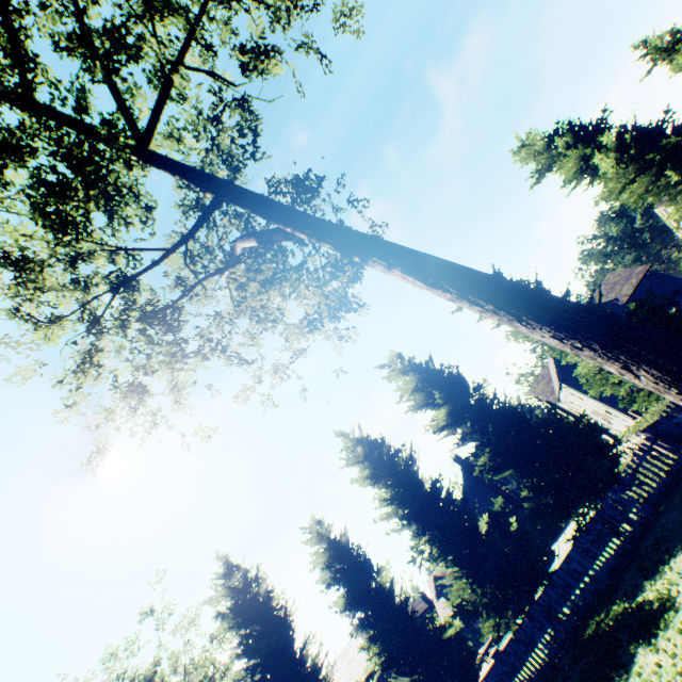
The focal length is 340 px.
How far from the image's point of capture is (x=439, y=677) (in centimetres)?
1405

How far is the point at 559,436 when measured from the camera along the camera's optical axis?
13.6m

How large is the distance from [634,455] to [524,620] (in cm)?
679

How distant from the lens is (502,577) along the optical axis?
44.4ft

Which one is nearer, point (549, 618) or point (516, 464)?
point (549, 618)

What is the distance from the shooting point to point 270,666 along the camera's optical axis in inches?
650

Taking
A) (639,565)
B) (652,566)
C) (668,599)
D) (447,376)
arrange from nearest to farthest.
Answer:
1. (668,599)
2. (652,566)
3. (639,565)
4. (447,376)

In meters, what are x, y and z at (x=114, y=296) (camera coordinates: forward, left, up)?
(9.40, 6.24, 1.22)

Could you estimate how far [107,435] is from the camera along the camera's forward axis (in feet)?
40.3

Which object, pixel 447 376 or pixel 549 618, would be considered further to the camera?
pixel 447 376

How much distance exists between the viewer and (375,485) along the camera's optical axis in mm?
18438

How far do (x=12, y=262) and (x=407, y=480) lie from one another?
16803 millimetres

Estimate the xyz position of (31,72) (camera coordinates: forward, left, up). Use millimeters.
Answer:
(7207, 6543, 5664)

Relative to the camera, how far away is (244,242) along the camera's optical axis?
387 inches

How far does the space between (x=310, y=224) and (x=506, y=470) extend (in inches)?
540

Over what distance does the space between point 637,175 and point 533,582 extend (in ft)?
65.5

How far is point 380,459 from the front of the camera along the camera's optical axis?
18.4 metres

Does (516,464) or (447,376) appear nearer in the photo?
(516,464)

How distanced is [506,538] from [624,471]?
5007 millimetres

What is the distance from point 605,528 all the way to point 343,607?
11.4 meters

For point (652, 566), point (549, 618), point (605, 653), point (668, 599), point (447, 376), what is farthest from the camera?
point (447, 376)

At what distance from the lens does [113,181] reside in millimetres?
11039

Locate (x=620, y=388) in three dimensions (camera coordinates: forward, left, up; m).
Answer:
(16.11, -13.21, -2.24)
